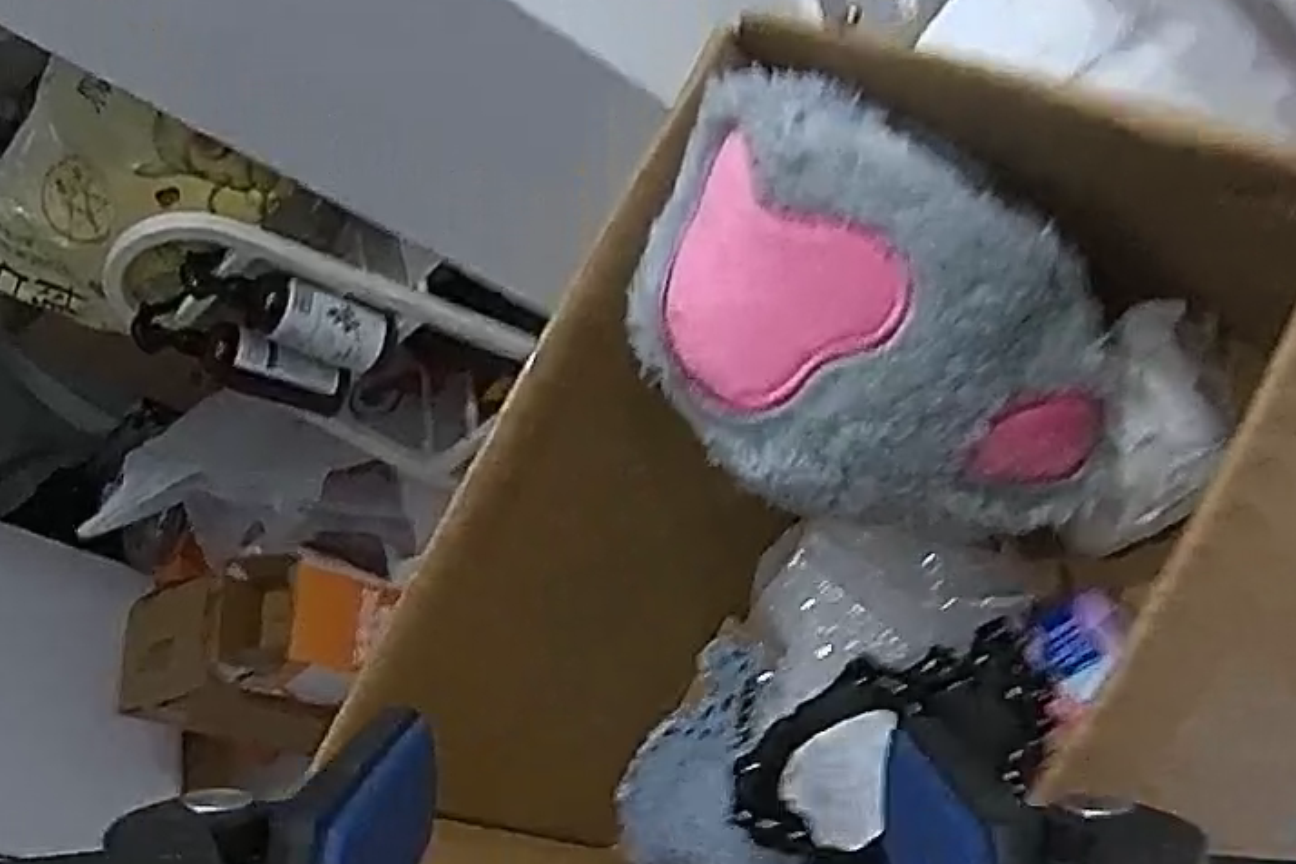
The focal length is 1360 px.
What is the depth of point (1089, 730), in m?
0.174
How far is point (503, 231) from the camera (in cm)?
113.8
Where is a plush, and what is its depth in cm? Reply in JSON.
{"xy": [873, 336], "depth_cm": 22.8}
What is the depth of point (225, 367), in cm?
112.9
